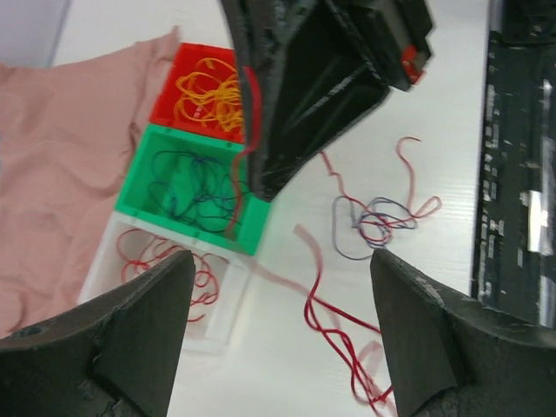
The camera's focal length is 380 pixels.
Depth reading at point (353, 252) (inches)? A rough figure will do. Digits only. 18
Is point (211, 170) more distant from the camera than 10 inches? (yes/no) yes
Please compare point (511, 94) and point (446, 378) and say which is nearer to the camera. point (446, 378)
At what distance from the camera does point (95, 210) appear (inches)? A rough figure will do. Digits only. 20
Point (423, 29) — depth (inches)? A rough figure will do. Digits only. 6
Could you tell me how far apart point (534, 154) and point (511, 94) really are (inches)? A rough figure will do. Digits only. 3
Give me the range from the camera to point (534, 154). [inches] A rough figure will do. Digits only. 17
